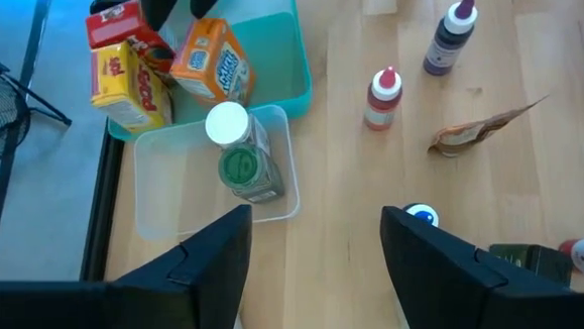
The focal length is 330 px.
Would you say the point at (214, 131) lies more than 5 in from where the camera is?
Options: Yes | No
Yes
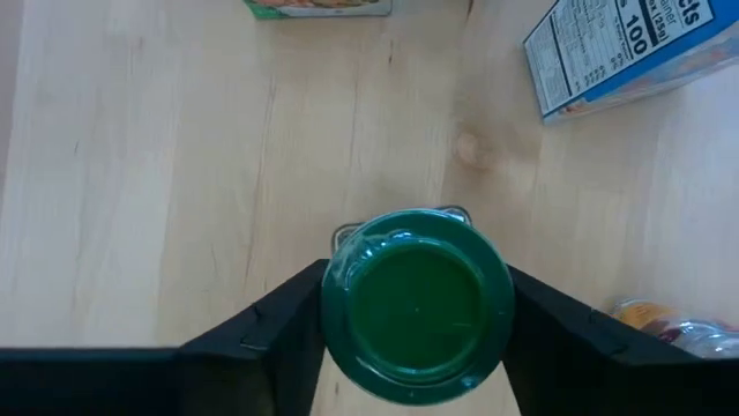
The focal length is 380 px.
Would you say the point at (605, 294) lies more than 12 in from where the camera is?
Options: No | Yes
No
